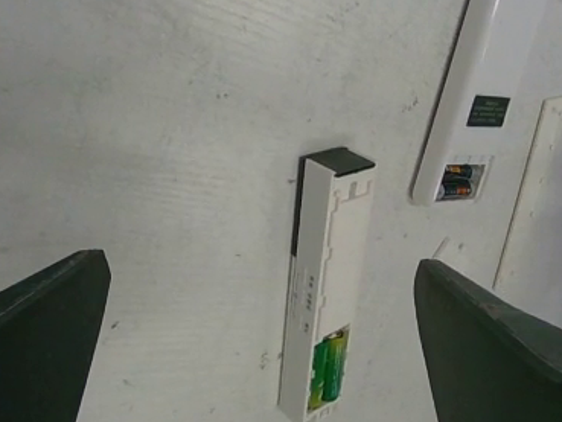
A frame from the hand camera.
Query: How far from the surface at (x=189, y=370) is the surface at (x=328, y=249) in mm? Answer in JSON.
Result: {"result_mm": 85}
Query: Pick the farther one: the surface at (x=507, y=349) or the surface at (x=5, y=143). Answer in JSON.
Result: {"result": "surface at (x=5, y=143)"}
Query: Guess how far the surface at (x=354, y=419) is from the lens. Use mm. Answer in JSON.
Result: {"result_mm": 399}
Query: Tell me which of the surface at (x=393, y=255) and the surface at (x=189, y=370) is more distant from the lens. Answer in JSON.
Result: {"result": "surface at (x=393, y=255)"}
Query: Estimate how far from the lens the surface at (x=180, y=270) is. Use mm. Answer in JSON.
Result: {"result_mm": 249}
Query: The surface at (x=328, y=249) is less than 210 mm from camera, true? Answer in JSON.
Result: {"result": false}
